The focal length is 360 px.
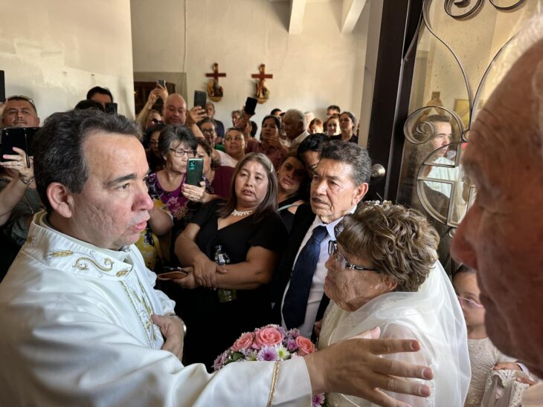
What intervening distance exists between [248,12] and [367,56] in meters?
9.65

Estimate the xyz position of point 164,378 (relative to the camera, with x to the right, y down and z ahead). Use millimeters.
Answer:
(-281, 461, 955)

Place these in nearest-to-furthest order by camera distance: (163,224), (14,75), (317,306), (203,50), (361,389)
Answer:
(361,389), (317,306), (163,224), (14,75), (203,50)

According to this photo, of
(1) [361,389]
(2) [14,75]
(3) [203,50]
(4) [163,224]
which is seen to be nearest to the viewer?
(1) [361,389]

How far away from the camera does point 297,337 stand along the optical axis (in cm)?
154

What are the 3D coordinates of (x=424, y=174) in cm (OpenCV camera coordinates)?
(74, -14, 176)

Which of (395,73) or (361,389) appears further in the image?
(395,73)

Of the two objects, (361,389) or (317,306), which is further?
(317,306)

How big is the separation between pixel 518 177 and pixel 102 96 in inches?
193

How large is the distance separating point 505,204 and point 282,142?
4.68 m

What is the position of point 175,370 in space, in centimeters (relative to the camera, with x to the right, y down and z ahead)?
(-27, 46, 100)

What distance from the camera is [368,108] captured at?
7.17ft

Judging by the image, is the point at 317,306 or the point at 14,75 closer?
the point at 317,306

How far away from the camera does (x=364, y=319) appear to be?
54.3 inches

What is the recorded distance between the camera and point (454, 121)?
5.35ft

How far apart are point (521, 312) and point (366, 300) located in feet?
3.28

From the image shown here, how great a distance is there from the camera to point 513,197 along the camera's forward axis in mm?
484

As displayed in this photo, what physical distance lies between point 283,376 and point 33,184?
2.26 m

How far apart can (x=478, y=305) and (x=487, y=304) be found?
135 centimetres

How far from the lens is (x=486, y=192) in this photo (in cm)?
53

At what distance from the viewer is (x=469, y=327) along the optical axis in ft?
5.76

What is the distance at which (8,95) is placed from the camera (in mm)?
3881

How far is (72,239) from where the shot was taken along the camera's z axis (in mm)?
1272
